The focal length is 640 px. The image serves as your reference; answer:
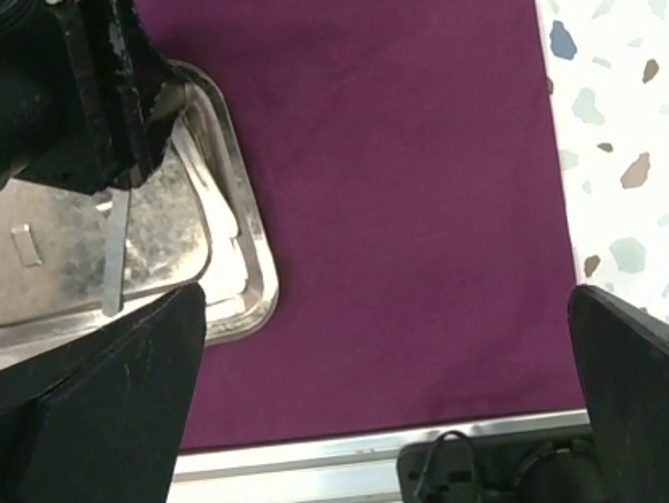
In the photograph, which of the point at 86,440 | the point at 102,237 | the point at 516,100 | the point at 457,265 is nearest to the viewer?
the point at 86,440

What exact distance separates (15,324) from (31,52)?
0.243 m

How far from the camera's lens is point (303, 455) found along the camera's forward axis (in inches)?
16.27

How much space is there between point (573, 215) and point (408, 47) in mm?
131

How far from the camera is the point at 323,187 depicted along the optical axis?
0.365 meters

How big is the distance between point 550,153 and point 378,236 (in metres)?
0.107

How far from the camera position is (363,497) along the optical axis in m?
0.413

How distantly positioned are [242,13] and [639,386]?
1.001ft

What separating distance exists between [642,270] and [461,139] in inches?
5.01

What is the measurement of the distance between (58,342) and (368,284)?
201mm

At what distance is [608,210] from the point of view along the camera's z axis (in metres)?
0.342

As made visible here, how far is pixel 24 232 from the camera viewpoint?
40.3 centimetres

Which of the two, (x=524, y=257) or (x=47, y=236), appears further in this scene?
(x=47, y=236)

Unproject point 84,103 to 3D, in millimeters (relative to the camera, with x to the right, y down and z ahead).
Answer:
(-94, -56, 245)

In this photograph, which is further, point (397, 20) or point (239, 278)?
point (239, 278)

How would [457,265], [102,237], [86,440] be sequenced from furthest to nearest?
[102,237] → [457,265] → [86,440]

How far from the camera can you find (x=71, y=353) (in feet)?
0.344

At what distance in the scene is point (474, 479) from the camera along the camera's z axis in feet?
1.254

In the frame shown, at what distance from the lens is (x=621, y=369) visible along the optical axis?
0.113 m

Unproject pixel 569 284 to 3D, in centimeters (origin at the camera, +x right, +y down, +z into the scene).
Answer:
(13.5, 1.9, 35.4)

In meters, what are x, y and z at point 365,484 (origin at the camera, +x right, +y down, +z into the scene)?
(0.020, 0.149, 0.411)

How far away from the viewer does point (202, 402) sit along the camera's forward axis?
41.6cm
